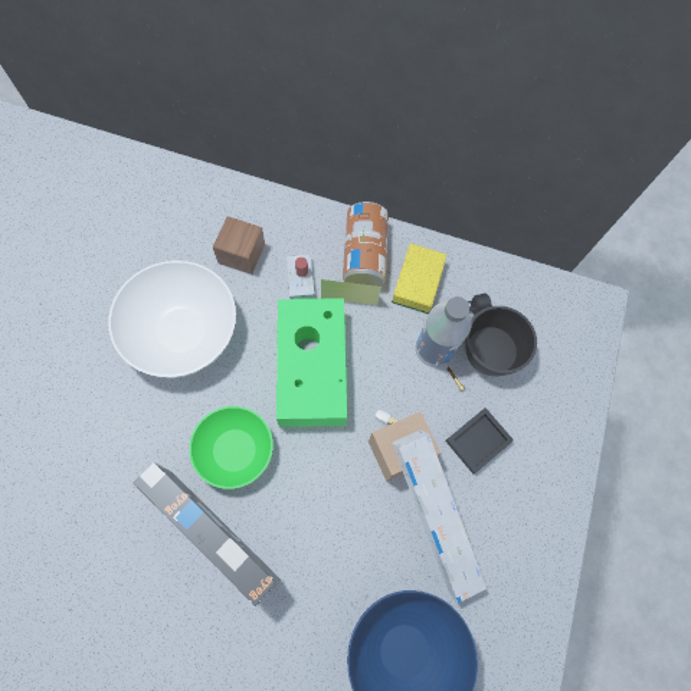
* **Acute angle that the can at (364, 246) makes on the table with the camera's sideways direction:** 86 deg
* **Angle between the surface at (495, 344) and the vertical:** 90 deg
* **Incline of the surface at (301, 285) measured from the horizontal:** 0 deg
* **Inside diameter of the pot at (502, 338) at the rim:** 95 millimeters
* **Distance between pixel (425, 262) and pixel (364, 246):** 102 millimeters
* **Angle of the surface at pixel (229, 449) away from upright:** 90 deg
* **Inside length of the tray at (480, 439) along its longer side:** 62 millimeters
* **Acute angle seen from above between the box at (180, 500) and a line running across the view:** 42 deg
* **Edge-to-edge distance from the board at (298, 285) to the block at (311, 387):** 20 millimeters
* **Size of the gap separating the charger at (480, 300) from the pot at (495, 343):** 10 millimeters
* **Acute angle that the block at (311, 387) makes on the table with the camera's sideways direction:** 89 deg
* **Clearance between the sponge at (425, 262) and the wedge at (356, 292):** 22 millimeters
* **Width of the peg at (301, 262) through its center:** 19 millimeters
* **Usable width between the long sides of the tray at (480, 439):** 48 millimeters
